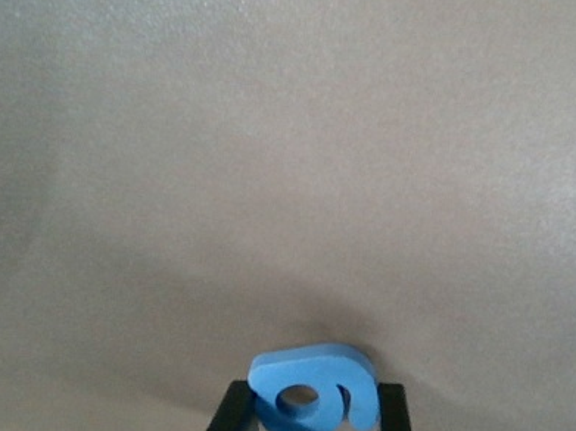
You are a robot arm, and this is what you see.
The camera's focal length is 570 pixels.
[INFO] point column 139, row 236 camera range: 0.168 m.
[INFO] est. distance point column 139, row 236 to point column 570, row 330: 0.128 m.
[INFO] 3D dist point column 345, row 262 to point column 305, row 144: 0.035 m.
[INFO] point column 305, row 144 camera distance: 0.158 m.
